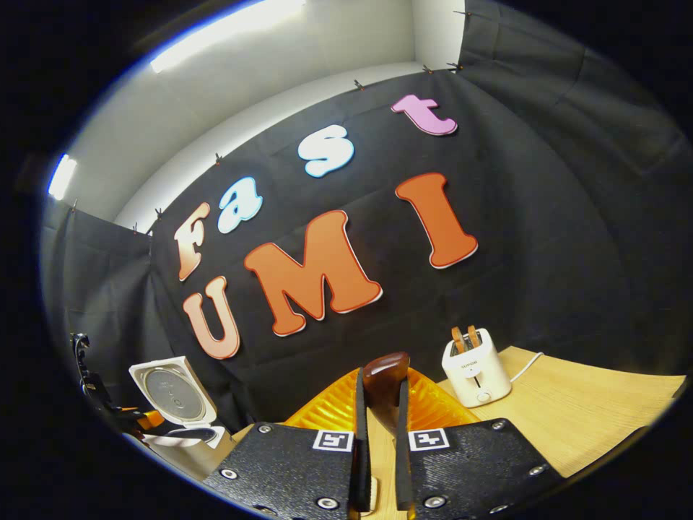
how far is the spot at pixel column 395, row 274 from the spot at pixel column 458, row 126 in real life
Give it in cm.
My estimate is 66.6 cm.
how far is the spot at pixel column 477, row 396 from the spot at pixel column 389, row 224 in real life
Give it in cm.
My estimate is 56.0 cm.
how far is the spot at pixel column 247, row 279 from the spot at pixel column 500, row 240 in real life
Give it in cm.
My estimate is 82.9 cm.
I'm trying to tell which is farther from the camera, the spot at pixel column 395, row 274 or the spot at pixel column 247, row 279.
It's the spot at pixel column 247, row 279.
